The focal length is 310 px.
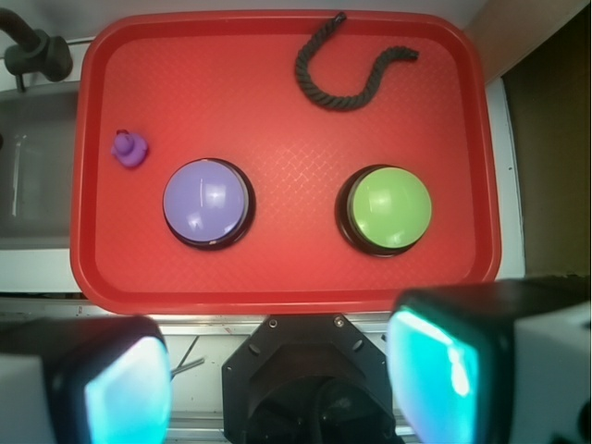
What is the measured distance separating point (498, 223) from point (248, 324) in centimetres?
25.7

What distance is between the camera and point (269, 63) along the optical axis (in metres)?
0.305

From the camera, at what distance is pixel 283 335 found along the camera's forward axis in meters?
0.265

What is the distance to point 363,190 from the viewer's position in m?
0.265

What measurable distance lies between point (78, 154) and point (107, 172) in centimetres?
3.1

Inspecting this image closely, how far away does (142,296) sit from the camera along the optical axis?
0.282 metres

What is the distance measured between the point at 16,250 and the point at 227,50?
30.1 cm

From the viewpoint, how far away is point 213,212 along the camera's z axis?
0.260 meters

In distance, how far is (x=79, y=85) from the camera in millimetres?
311

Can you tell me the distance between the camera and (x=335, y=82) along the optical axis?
0.303m

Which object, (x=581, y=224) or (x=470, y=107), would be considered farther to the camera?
(x=470, y=107)

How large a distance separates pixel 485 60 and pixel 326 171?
20.2 cm

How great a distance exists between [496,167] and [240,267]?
0.279 metres

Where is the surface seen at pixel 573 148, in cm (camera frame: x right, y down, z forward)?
(25.2, -6.7, 23.6)

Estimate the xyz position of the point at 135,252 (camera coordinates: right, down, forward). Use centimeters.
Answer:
(-13.9, 2.5, 28.7)

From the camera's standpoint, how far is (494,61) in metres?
0.280

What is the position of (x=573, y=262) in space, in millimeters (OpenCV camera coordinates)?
(257, 31, 243)

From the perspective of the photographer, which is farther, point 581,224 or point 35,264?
point 35,264

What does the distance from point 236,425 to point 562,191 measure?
13.82 inches

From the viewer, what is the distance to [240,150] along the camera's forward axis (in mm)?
297
